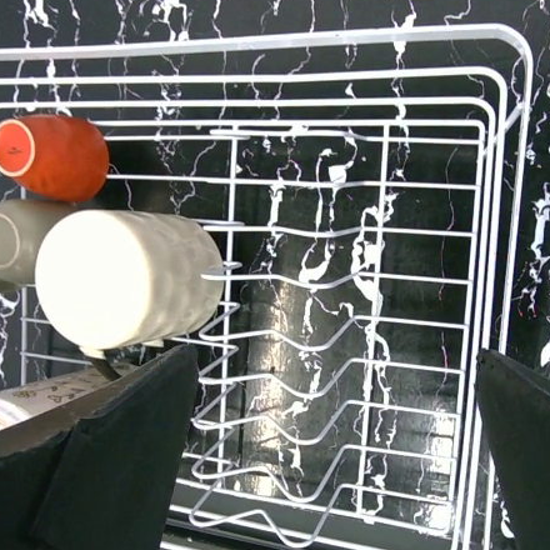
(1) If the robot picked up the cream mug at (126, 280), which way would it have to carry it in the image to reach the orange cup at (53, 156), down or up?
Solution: up
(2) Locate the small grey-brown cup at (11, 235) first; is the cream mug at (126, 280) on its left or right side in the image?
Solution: right
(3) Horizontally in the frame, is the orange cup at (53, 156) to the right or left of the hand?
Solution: left
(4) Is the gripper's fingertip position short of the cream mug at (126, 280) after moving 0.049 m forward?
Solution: Yes.
